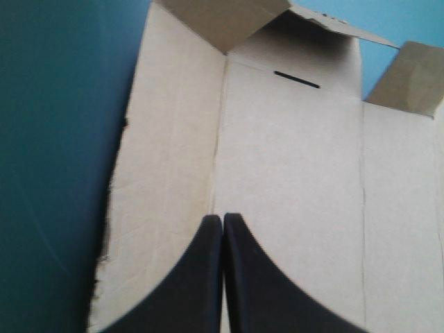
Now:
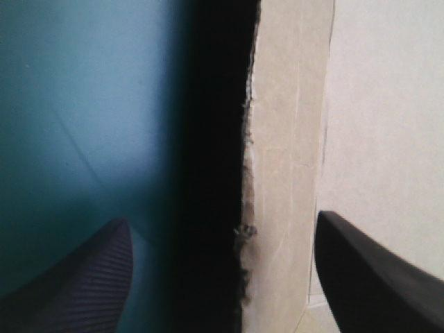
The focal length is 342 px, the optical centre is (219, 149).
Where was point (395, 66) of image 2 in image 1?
[277, 173]
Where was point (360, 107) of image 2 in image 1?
[246, 198]
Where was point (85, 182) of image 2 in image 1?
[41, 224]
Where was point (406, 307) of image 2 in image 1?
on the gripper
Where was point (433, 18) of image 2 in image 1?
[312, 142]
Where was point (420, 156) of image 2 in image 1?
[308, 240]
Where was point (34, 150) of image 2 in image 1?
[17, 203]
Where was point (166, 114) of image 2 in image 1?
[96, 190]
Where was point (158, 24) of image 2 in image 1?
[100, 143]
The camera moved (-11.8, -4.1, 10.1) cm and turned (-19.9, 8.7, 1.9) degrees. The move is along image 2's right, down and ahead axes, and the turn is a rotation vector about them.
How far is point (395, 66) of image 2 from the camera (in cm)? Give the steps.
In image 1: (277, 173)
Lens distortion: small
Corrected for the turn = (277, 173) rotated by (19.9, -8.7, -1.9) degrees = (224, 51)
Parallax in x = 224 - 395 = -171 px
Pixels from centre = 224 - 219 = 5 px
Depth = (focal length * move right - pixels from centre * move ahead) / parallax = (342 * (-11.8) - 5 * 10.1) / (-171) = (-4035.6 - 50.5) / (-171) = -4086.1 / (-171) = 23.9 cm
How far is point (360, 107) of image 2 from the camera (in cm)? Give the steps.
In image 1: (246, 198)
Lens distortion: small
Corrected for the turn = (246, 198) rotated by (19.9, -8.7, -1.9) degrees = (193, 78)
Parallax in x = 193 - 360 = -167 px
Pixels from centre = 193 - 219 = -26 px
Depth = (focal length * move right - pixels from centre * move ahead) / parallax = (342 * (-11.8) - (-26) * 10.1) / (-167) = (-4035.6 - (-262.6)) / (-167) = -3773 / (-167) = 22.6 cm
